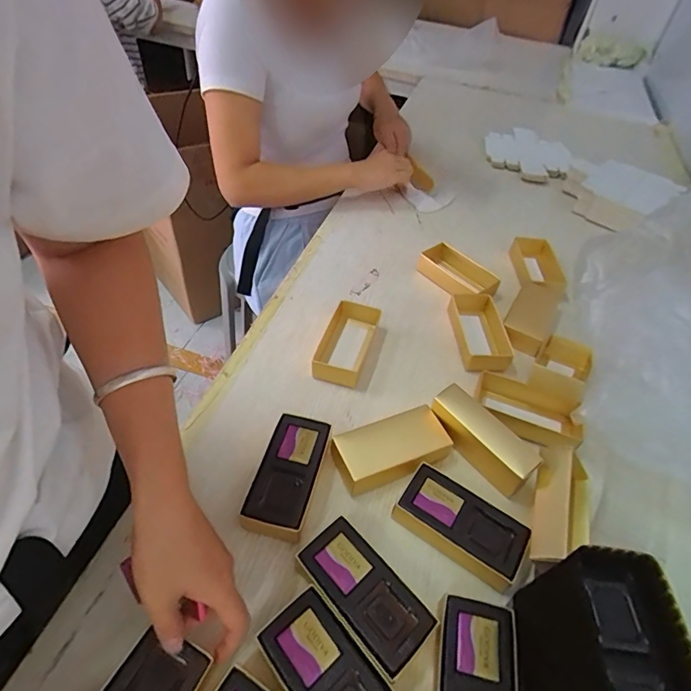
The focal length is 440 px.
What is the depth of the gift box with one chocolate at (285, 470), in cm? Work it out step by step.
Endpoints: (303, 417), (266, 535)
Actual size ≈ 12.1 cm
Apparent size = sqrt((303 - 266)^2 + (535 - 417)^2) = 124 px
Depth = focal length * actual size / apparent size = 440 * 12.1 / 124 = 42.9 cm
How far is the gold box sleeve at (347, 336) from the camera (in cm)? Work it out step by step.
Endpoints: (359, 304), (330, 383)
Actual size ≈ 10.7 cm
Apparent size = sqrt((359 - 330)^2 + (383 - 304)^2) = 84 px
Depth = focal length * actual size / apparent size = 440 * 10.7 / 84 = 56.0 cm
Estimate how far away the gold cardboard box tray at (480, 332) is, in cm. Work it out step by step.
Endpoints: (469, 294), (493, 371)
Actual size ≈ 10.9 cm
Apparent size = sqrt((493 - 469)^2 + (371 - 294)^2) = 81 px
Depth = focal length * actual size / apparent size = 440 * 10.9 / 81 = 59.2 cm
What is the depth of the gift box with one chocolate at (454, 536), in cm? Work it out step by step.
Endpoints: (403, 492), (520, 565)
Actual size ≈ 12.8 cm
Apparent size = sqrt((520 - 403)^2 + (565 - 492)^2) = 138 px
Depth = focal length * actual size / apparent size = 440 * 12.8 / 138 = 40.8 cm
